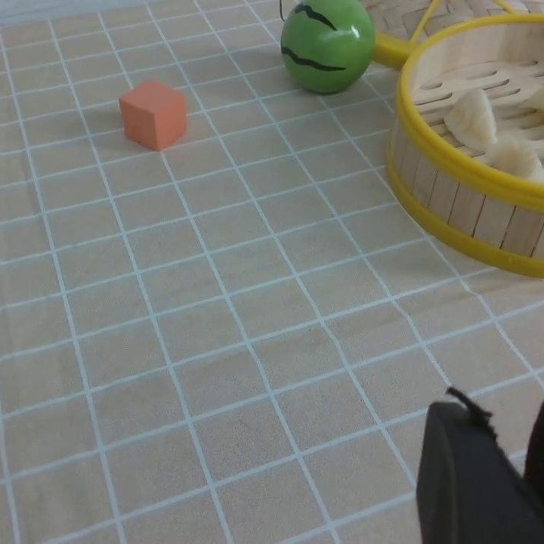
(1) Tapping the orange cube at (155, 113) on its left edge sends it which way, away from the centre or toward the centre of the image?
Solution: toward the centre
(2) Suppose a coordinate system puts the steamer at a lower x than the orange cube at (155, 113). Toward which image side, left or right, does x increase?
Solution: left
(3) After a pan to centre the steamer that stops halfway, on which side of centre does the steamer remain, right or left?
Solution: right
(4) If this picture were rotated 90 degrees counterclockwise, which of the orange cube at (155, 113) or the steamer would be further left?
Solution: the orange cube
